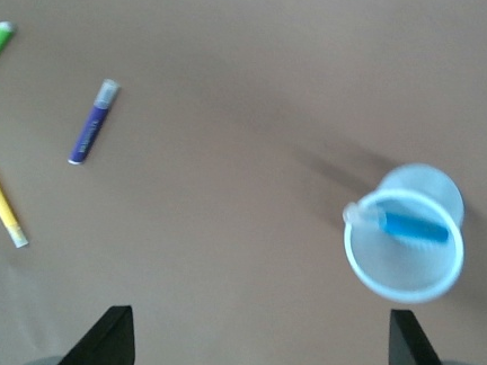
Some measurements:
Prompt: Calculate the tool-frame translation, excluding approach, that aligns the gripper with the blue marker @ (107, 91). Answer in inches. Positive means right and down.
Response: [-8.4, -3.9]

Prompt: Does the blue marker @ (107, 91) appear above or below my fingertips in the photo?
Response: above

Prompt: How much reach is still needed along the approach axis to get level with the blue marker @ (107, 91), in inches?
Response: 14.9

